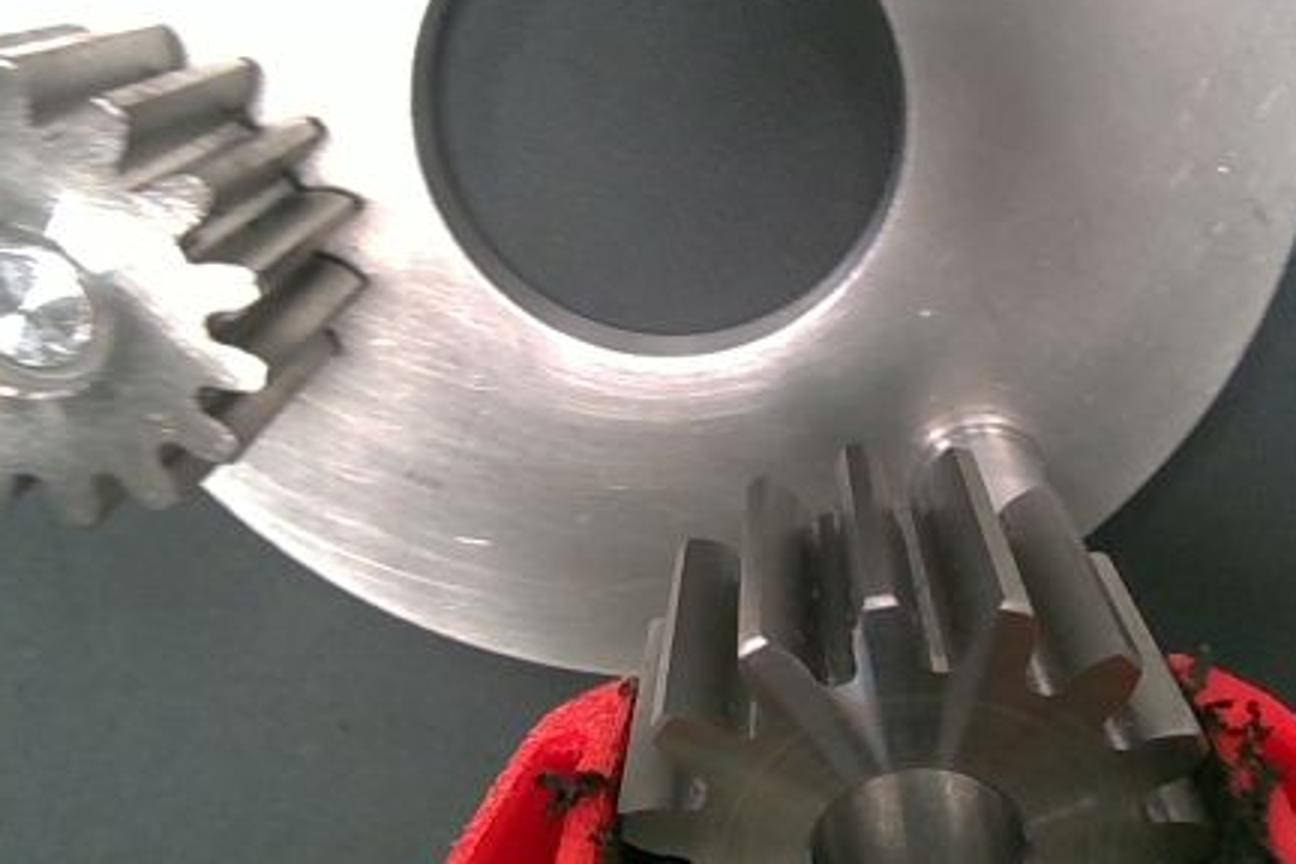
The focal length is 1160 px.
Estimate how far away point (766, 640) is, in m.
0.07
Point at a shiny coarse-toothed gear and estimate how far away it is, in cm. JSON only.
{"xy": [82, 286], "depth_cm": 9.8}
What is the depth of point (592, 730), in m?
0.08
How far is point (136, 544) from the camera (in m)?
0.14
